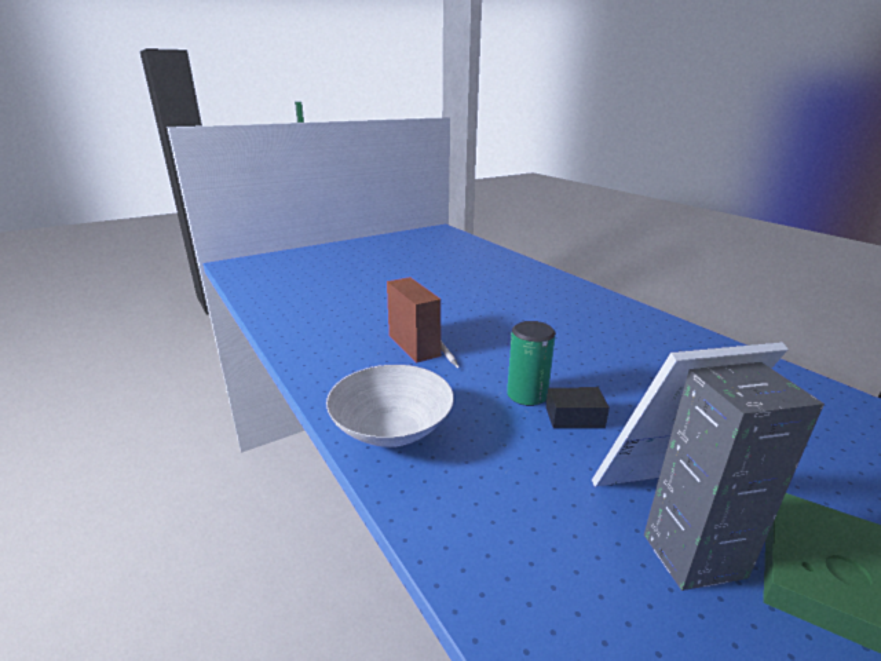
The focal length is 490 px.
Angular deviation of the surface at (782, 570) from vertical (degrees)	90°
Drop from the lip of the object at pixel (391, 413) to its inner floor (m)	0.056 m
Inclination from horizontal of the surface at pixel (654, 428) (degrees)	70°
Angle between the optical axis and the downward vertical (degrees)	63°
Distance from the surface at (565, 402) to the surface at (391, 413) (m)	0.259 m
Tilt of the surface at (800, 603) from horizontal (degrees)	89°
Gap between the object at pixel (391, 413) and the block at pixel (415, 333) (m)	0.108 m
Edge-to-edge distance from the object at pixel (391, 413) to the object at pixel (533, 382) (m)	0.110 m
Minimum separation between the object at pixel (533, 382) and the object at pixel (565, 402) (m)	0.009 m
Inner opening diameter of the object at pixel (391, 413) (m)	0.174 m
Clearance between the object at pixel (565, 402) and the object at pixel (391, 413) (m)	0.150 m
